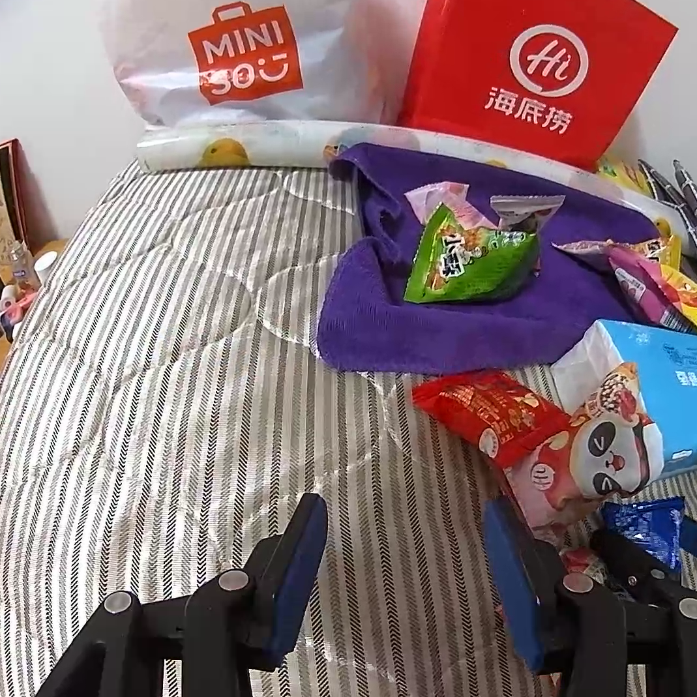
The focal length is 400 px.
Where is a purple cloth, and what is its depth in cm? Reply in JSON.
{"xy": [370, 328], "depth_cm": 19.5}
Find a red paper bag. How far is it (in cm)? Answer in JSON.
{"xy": [508, 83], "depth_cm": 29.7}
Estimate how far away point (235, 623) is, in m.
0.064
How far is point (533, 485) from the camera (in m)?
0.163
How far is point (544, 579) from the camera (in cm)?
7.8
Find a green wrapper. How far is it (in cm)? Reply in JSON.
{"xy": [461, 263], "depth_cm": 23.1}
